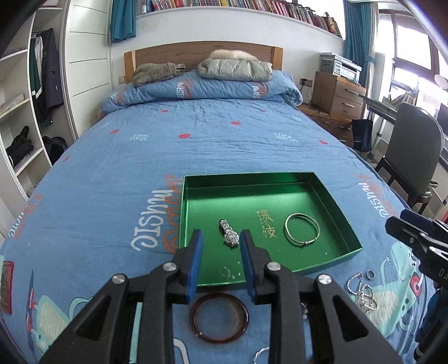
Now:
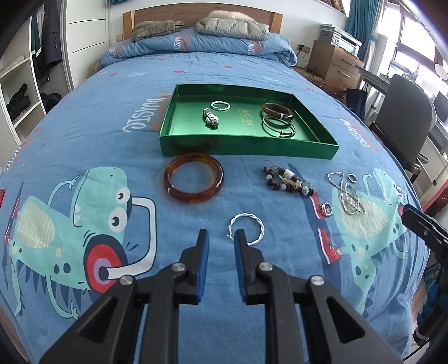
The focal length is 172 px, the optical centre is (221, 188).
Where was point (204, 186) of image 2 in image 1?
[230, 328]
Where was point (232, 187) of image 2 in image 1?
[256, 325]
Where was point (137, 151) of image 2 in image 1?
hidden
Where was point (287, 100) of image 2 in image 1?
[307, 179]
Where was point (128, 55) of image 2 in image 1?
[130, 103]
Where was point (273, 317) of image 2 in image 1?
on the gripper
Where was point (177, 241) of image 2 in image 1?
out of view
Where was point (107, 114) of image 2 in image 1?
[110, 210]
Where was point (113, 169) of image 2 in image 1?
hidden
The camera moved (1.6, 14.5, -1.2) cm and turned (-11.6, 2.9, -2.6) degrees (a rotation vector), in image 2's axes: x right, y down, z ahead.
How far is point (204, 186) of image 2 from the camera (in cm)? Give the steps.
Same point in image 1: (230, 328)
Lens distortion: too large to triangulate
Estimated depth ≈ 21.4 cm
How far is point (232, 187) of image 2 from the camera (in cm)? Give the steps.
Same point in image 1: (256, 325)
Lens distortion: too large to triangulate
Estimated depth ≈ 21.6 cm
